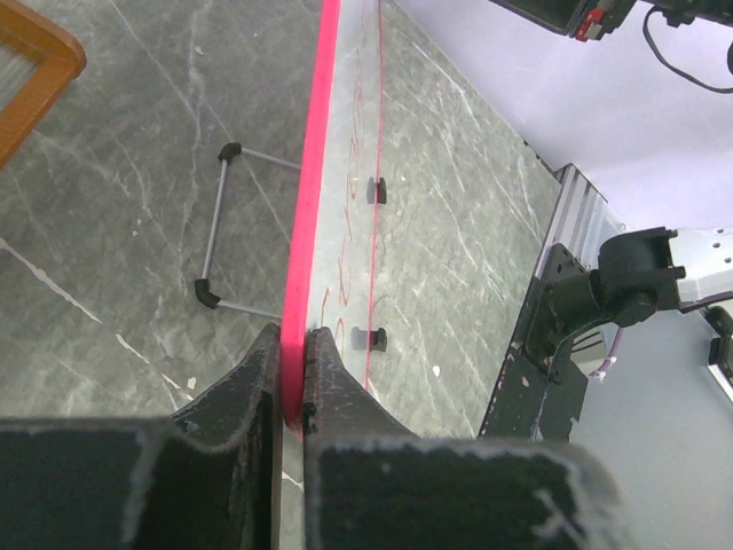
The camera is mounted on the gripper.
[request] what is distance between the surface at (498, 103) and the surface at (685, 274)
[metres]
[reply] I get 0.413m.
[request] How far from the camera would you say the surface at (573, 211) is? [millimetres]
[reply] Roughly 763mm.
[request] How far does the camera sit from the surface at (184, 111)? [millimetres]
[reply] Approximately 421mm.
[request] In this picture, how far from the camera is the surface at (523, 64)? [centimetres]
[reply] That's 74.6cm.
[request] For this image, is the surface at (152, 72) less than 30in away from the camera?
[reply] yes
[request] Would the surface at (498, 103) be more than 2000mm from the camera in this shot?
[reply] no
